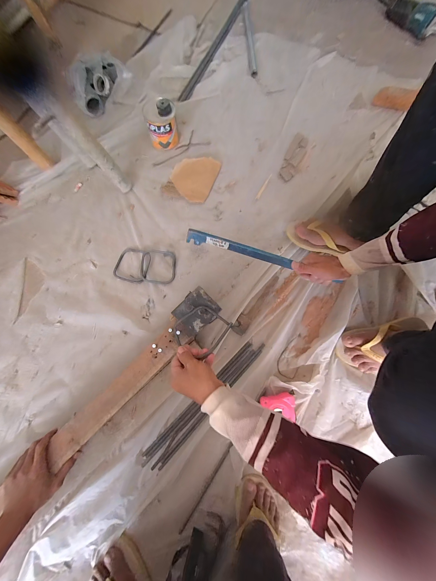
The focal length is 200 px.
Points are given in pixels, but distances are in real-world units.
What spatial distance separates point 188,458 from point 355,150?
103.9 cm

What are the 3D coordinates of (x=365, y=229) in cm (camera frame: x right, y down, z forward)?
(37.8, -15.6, 52.5)

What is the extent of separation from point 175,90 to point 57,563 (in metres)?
1.365

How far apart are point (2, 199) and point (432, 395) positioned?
3.888 ft

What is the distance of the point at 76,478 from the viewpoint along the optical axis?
469 mm

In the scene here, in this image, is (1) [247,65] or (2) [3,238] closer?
(2) [3,238]

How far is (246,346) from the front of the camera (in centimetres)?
55.9

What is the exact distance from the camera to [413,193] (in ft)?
1.397

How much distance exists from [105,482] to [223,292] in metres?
0.543

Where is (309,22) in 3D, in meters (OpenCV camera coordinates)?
(0.341, -0.996, 0.760)

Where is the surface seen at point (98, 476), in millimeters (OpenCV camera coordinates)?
(-282, 440, 483)

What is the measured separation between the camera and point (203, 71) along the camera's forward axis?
2.417 ft

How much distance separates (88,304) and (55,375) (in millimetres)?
201

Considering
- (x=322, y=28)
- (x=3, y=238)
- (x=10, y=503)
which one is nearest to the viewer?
(x=10, y=503)

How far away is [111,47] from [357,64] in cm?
96.9

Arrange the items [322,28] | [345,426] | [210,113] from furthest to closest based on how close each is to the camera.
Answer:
[322,28], [210,113], [345,426]

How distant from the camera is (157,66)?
70.2 centimetres

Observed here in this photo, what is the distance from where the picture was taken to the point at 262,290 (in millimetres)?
592

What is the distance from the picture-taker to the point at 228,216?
24.97 inches

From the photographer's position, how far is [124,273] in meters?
0.591

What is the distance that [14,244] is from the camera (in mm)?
592

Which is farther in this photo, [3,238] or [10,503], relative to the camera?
[3,238]

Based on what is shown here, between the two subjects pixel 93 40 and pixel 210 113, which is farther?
pixel 93 40
